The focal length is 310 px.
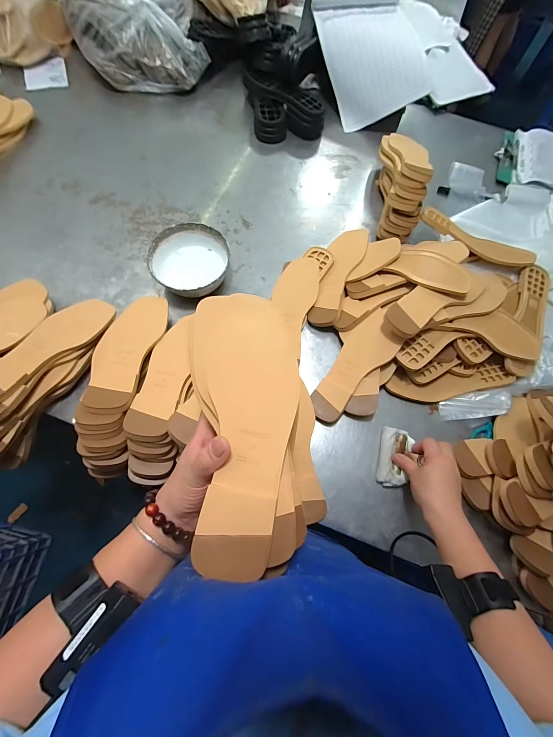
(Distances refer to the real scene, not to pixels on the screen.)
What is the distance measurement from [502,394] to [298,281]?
42.4cm

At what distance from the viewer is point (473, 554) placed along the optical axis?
1.222ft

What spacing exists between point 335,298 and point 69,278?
522mm

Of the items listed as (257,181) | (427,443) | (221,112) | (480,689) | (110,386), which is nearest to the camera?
(480,689)

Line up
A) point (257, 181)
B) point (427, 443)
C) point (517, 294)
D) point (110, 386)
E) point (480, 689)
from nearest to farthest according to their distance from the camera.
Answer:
1. point (480, 689)
2. point (110, 386)
3. point (427, 443)
4. point (517, 294)
5. point (257, 181)

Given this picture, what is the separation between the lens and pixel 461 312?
54.1cm

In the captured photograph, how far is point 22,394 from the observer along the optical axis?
46.5cm

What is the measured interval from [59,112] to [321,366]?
0.925m

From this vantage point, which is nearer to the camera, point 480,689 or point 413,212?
point 480,689

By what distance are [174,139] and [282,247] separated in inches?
15.80

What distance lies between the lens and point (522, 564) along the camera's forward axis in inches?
18.24

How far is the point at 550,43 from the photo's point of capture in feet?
4.571

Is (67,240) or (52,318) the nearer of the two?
(52,318)

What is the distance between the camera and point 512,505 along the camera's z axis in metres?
0.440

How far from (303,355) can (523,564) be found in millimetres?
473

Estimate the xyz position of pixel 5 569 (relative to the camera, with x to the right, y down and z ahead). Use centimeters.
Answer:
(-81.6, 60.3, 92.0)

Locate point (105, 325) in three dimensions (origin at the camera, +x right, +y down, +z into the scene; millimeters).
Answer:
(-300, -75, 534)

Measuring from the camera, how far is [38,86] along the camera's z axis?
0.794 meters

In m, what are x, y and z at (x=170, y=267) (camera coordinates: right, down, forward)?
(-0.214, -0.205, 0.619)

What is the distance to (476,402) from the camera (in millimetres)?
544

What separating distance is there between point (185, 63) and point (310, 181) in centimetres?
44.5

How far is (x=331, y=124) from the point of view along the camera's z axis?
2.579 feet

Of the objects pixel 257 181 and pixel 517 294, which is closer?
pixel 517 294
